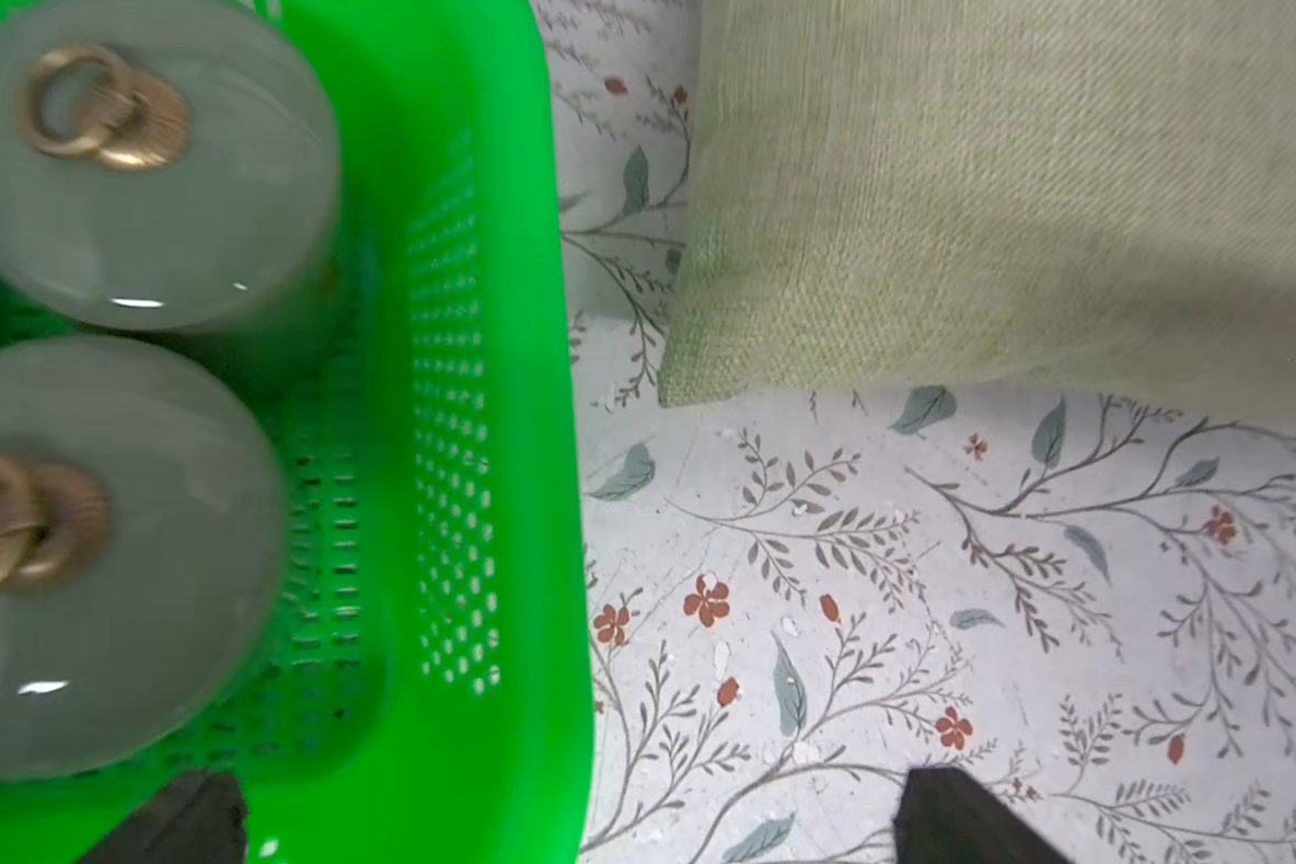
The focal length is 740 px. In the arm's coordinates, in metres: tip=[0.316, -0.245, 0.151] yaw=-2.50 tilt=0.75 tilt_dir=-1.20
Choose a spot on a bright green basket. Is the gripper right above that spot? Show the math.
Bright green basket: at (511, 423)
Spot straight below the gripper: (527, 730)
Offset right in the picture ≈ -0.005 m
Offset up in the picture ≈ 0.057 m
Picture right, in the arm's axes = (cos(yaw), sin(yaw)) = (cos(-2.50), sin(-2.50)) = (-0.801, -0.598)
Picture up, in the arm's axes = (-sin(yaw), cos(yaw)) = (0.598, -0.801)
Move = offset right · picture right + offset up · picture up = -0.005 · (-0.801, -0.598) + 0.057 · (0.598, -0.801) = (0.038, -0.043) m
Target = tip + move = (0.316, -0.245) + (0.038, -0.043) = (0.354, -0.288) m
Distance to move = √(0.038² + (-0.043)²) = 0.057 m
Lined up (within 0.02 m)? 0.057 ≥ 0.02, so no
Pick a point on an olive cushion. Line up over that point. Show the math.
Olive cushion: at (1124, 83)
Spot straight below the gripper: (527, 730)
Offset right in the picture ≈ 0.144 m
Offset up in the picture ≈ 0.139 m
Picture right, in the arm's axes = (cos(yaw), sin(yaw)) = (cos(-2.50), sin(-2.50)) = (-0.801, -0.598)
Picture up, in the arm's axes = (-sin(yaw), cos(yaw)) = (0.598, -0.801)
Move = offset right · picture right + offset up · picture up = 0.144 · (-0.801, -0.598) + 0.139 · (0.598, -0.801) = (-0.032, -0.197) m
Target = tip + move = (0.316, -0.245) + (-0.032, -0.197) = (0.284, -0.442) m
Distance to move = √((-0.032)² + (-0.197)²) = 0.200 m
Lined up already (within 0.02 m)? 0.200 ≥ 0.02, so no
